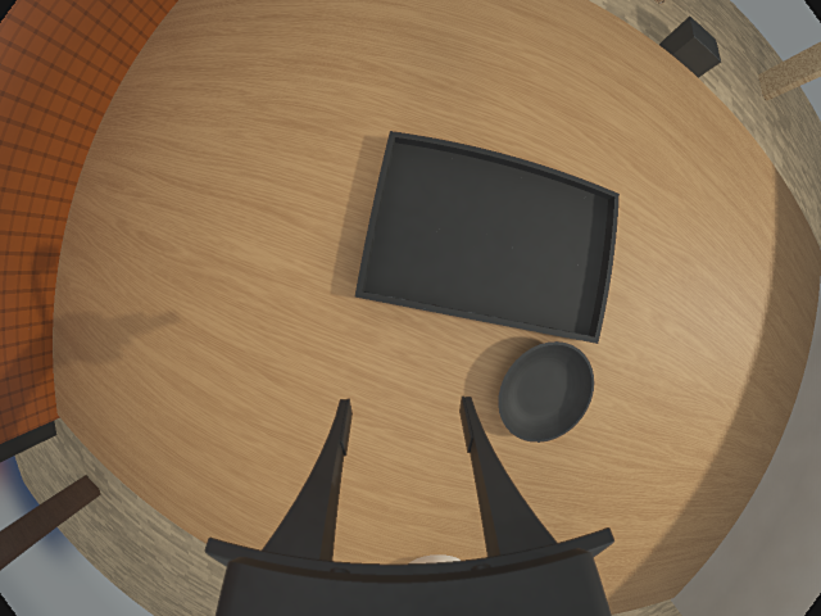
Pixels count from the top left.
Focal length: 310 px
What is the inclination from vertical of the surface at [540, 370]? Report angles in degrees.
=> 89 degrees.
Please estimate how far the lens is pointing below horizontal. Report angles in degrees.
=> 85 degrees.
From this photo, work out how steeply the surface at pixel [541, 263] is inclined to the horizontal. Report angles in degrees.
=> 0 degrees.
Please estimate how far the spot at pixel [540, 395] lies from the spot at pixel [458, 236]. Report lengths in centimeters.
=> 18 cm.
